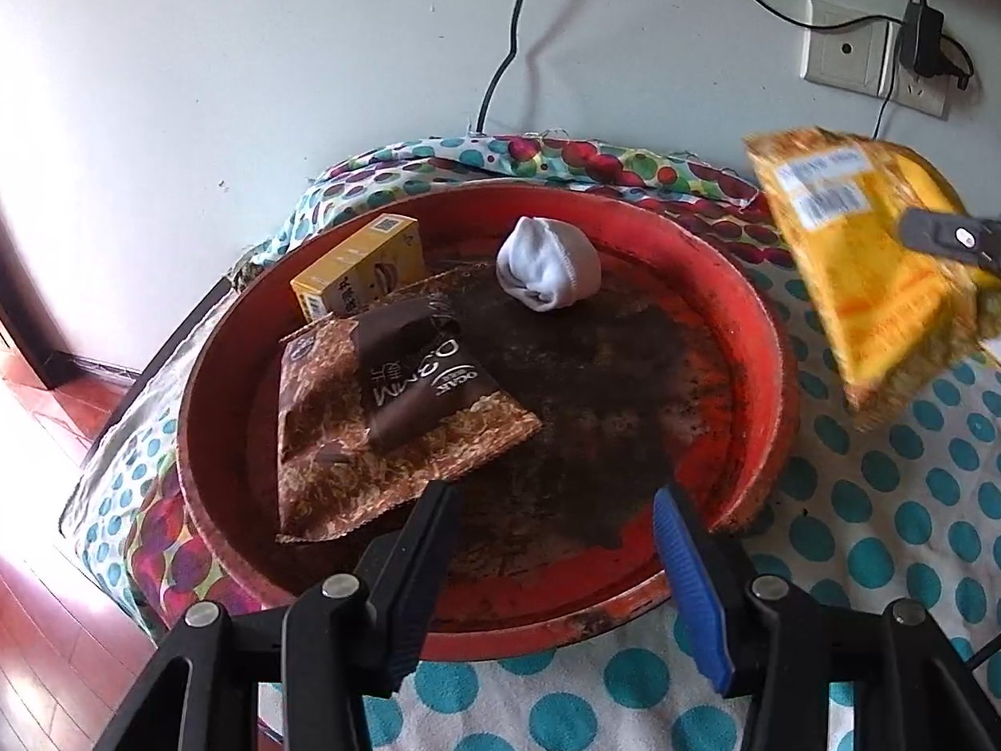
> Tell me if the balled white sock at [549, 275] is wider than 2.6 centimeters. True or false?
true
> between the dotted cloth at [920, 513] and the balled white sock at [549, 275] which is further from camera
the balled white sock
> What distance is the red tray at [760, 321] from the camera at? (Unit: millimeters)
about 242 millimeters
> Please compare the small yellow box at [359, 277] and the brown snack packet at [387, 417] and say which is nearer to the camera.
the brown snack packet
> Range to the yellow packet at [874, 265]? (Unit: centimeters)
about 16.4 centimeters
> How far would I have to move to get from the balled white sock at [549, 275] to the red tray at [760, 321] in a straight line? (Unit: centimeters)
about 12.1 centimeters
